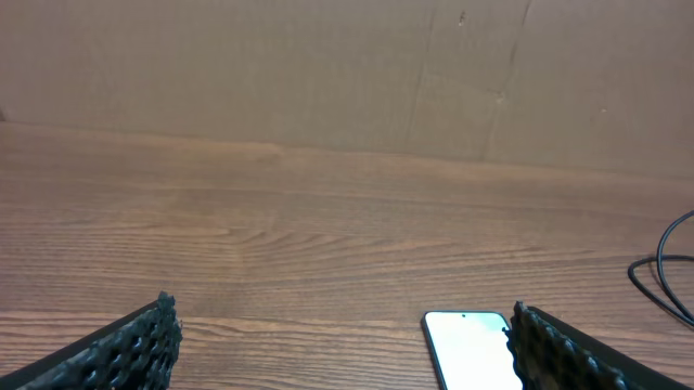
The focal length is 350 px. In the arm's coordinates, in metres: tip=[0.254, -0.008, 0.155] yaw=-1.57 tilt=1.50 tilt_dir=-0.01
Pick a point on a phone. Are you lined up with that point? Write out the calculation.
Phone: pixel (466, 334)
Spot straight below the gripper: below the image
Offset right in the image ≈ 0.122 m
Offset up in the image ≈ 0.135 m
Image right, in the arm's axes = (cos(yaw), sin(yaw)) = (cos(-1.57), sin(-1.57)) = (0.001, -1.000)
Image up, in the arm's axes = (-sin(yaw), cos(yaw)) = (1.000, 0.001)
Move = offset right × image right + offset up × image up = 0.122 × (0.001, -1.000) + 0.135 × (1.000, 0.001) = (0.135, -0.122) m
New position = tip + move = (0.254, -0.008) + (0.135, -0.122) = (0.389, -0.130) m
Length of the move = √(0.135² + (-0.122)²) = 0.182 m
Lined up (within 0.02 m)? 0.182 ≥ 0.02, so no
